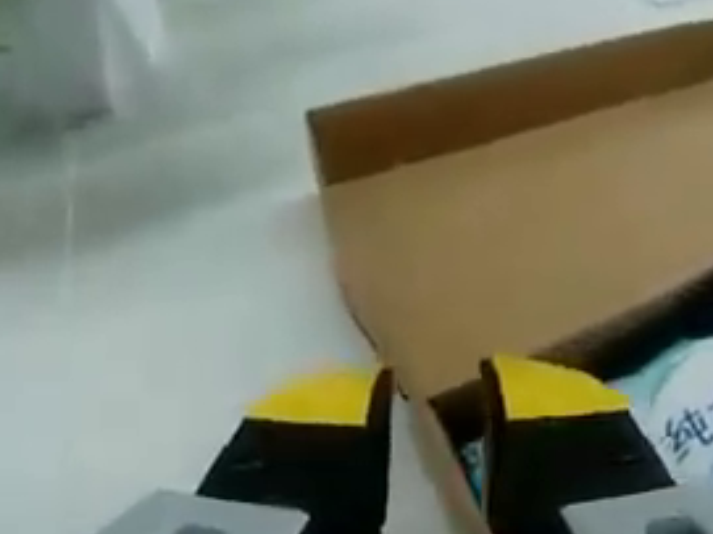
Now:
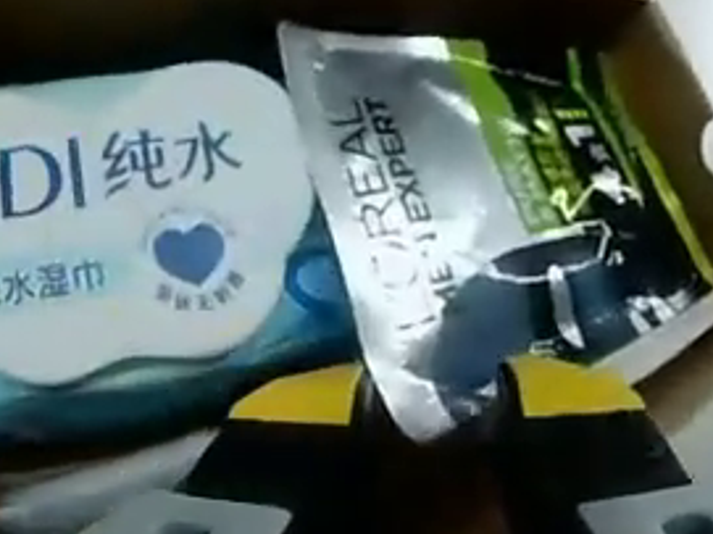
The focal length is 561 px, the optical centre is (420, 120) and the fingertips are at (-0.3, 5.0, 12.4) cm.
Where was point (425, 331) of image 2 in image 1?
out of view
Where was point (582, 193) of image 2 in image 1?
out of view
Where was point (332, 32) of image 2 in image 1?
out of view
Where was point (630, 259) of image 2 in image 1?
out of view
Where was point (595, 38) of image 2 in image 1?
out of view
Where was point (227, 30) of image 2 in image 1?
[698, 306]
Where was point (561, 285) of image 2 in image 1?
out of view
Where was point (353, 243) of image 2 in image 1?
out of view
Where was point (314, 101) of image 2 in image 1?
out of view
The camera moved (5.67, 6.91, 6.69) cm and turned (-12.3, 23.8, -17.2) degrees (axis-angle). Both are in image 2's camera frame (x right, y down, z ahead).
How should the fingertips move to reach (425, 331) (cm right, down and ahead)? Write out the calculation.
Match in image 1: out of view, so can't triangulate
Estimated depth ≈ 12.7 cm
Right of the camera ≈ 0.1 cm
Down from the camera ≈ 5.0 cm
From the fingertips = (right, down, depth) - fingertips = (0.1, 5.0, 12.7) - (-0.3, 5.0, 12.4) = (0.4, 0.0, 0.3) cm
Between the fingers? yes
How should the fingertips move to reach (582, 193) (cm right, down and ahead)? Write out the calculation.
Match in image 1: out of view, so can't triangulate
Estimated depth ≈ 18.8 cm
Right of the camera ≈ 5.6 cm
Down from the camera ≈ 2.5 cm
From the fingertips = (right, down, depth) - fingertips = (5.6, 2.5, 18.8) - (-0.3, 5.0, 12.4) = (5.9, -2.5, 6.4) cm
Between the fingers? no
